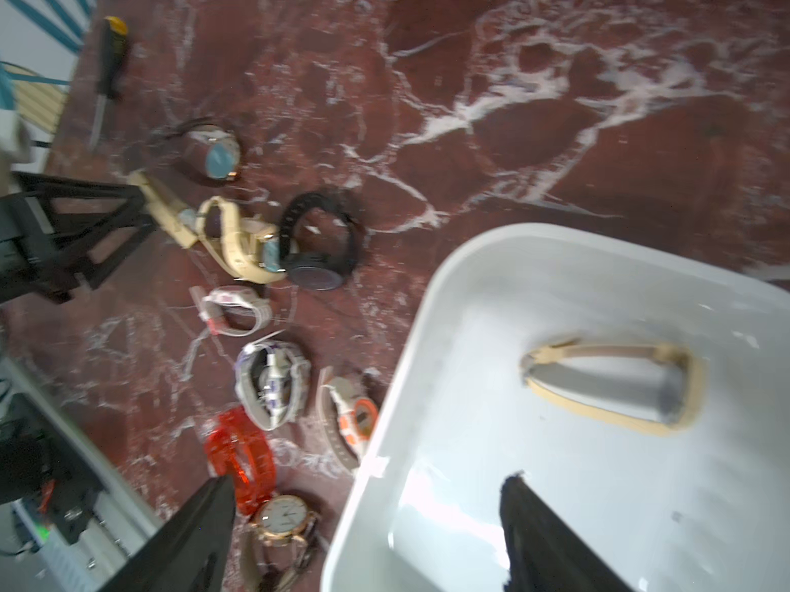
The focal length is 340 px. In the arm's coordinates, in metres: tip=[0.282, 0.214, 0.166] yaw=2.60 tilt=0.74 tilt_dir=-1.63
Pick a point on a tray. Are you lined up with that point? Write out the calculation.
Tray: at (716, 512)
Spot straight below the gripper: (448, 420)
Gap right in the image ≈ 0.130 m
Gap up in the image ≈ -0.033 m
Image right, in the arm's axes = (cos(yaw), sin(yaw)) = (cos(2.60), sin(2.60)) = (-0.857, 0.516)
Image up, in the arm's axes = (-sin(yaw), cos(yaw)) = (-0.516, -0.857)
Move = gap right × image right + gap up × image up = 0.130 × (-0.857, 0.516) + (-0.033) × (-0.516, -0.857) = (-0.094, 0.095) m
Target = tip + move = (0.282, 0.214) + (-0.094, 0.095) = (0.188, 0.309) m
Distance to move = √((-0.094)² + 0.095²) = 0.134 m
Lined up (within 0.02 m)? 0.134 ≥ 0.02, so no
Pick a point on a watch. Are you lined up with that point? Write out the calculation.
Watch: at (316, 271)
Spot straight below the gripper: (448, 420)
Gap right in the image ≈ -0.084 m
Gap up in the image ≈ 0.095 m
Image right, in the arm's axes = (cos(yaw), sin(yaw)) = (cos(2.60), sin(2.60)) = (-0.857, 0.516)
Image up, in the arm's axes = (-sin(yaw), cos(yaw)) = (-0.516, -0.857)
Move = gap right × image right + gap up × image up = -0.084 × (-0.857, 0.516) + 0.095 × (-0.516, -0.857) = (0.023, -0.125) m
Target = tip + move = (0.282, 0.214) + (0.023, -0.125) = (0.305, 0.089) m
Distance to move = √(0.023² + (-0.125)²) = 0.127 m
Lined up (within 0.02 m)? 0.127 ≥ 0.02, so no
